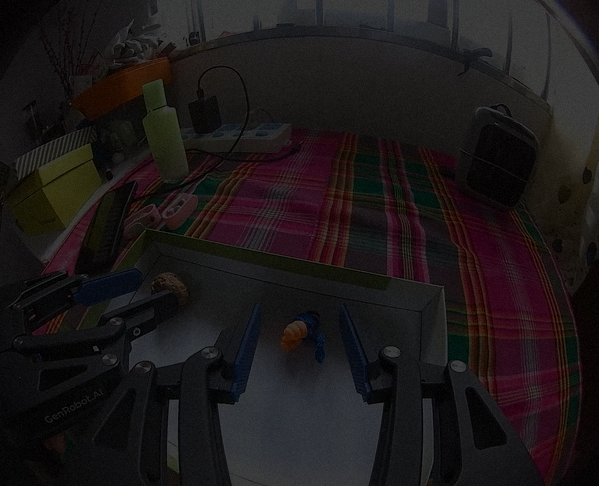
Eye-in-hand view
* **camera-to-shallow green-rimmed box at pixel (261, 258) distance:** 155 mm
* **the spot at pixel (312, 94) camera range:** 402 mm
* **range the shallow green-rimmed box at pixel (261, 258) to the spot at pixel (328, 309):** 59 mm
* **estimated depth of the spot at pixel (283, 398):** 120 mm
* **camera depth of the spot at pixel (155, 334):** 145 mm
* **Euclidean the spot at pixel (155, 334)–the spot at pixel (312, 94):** 488 mm
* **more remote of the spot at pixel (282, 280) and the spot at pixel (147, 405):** The spot at pixel (282, 280)
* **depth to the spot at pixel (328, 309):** 157 mm
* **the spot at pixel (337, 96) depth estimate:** 391 mm
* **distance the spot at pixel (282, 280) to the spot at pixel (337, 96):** 418 mm
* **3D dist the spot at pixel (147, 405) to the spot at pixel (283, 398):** 92 mm
